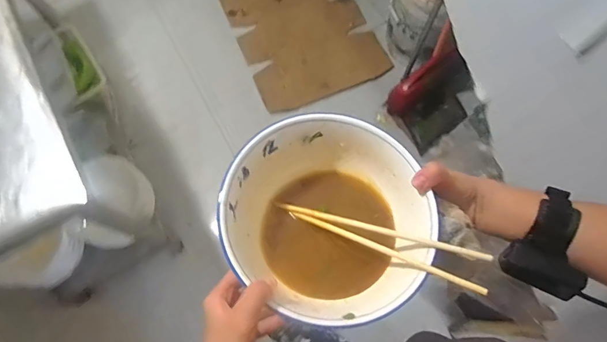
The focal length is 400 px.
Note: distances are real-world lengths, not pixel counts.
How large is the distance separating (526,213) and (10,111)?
2.506 feet

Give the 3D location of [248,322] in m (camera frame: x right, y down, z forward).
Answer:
(-0.046, 0.126, 0.333)

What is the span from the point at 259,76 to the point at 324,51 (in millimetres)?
307

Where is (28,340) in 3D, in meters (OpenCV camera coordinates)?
(-0.873, 0.538, 1.234)

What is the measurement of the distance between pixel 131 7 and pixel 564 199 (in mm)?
1725

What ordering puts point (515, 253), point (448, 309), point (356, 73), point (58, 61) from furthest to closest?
point (356, 73)
point (448, 309)
point (58, 61)
point (515, 253)

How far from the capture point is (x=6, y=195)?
60.4 cm

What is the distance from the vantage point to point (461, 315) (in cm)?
124.5

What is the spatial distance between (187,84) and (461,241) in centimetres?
129.3

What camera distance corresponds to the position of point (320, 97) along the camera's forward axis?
1541 mm

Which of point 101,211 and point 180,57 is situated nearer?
point 101,211

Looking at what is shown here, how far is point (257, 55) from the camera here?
161.9cm

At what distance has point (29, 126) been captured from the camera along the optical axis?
2.132 feet

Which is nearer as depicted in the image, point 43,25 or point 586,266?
point 586,266

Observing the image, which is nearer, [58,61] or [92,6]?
[58,61]

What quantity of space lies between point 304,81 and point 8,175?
3.539 ft

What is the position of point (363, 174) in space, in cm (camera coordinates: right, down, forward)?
(6.8, 0.4, 46.3)

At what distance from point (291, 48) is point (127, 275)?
3.416ft

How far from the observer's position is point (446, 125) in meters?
1.353

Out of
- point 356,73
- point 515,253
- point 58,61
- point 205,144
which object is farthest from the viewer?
point 356,73

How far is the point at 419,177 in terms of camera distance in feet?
1.324

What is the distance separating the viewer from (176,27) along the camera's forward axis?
1587mm

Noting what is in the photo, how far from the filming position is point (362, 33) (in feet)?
5.214
